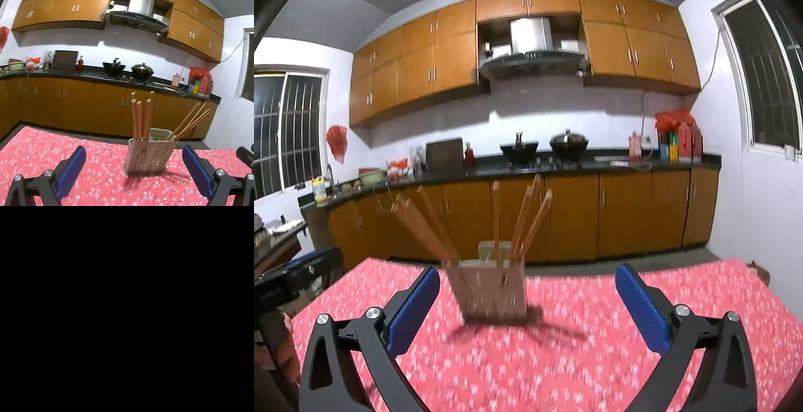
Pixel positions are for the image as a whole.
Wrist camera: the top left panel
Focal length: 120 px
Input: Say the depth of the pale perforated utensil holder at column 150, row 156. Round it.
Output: 12 inches
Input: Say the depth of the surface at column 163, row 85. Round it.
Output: 72 inches
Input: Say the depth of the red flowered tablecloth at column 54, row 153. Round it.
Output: 13 inches
